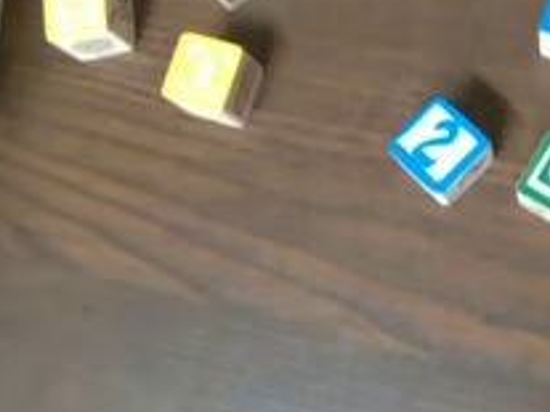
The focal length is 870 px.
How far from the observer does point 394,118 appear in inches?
14.77

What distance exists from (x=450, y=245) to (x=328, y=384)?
79 mm

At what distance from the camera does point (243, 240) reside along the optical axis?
38.7cm

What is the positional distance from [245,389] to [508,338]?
0.115 metres

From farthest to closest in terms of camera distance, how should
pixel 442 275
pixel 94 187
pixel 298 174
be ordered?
pixel 94 187, pixel 298 174, pixel 442 275

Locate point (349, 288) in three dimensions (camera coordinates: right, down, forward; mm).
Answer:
(33, 36, 370)

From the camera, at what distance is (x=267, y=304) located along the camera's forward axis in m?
0.380

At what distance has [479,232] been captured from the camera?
14.05 inches

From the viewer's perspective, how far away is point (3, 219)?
42.6cm

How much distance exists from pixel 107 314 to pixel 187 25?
0.140m

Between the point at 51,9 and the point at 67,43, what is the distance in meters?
0.017

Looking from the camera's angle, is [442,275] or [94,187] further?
[94,187]

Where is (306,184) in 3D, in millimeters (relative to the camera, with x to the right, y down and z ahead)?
(15, -9, 382)

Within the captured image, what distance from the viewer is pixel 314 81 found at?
389mm

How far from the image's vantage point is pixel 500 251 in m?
0.353

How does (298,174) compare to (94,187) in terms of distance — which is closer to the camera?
(298,174)

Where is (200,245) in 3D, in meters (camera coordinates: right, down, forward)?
(-0.033, 0.018, 0.393)

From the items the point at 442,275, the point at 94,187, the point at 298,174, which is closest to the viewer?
the point at 442,275

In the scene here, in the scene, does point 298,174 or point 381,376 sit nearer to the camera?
point 381,376

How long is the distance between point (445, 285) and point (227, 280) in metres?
0.097

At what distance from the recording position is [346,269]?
0.371 m

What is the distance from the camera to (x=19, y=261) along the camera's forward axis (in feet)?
1.378

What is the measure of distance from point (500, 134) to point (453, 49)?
43 millimetres
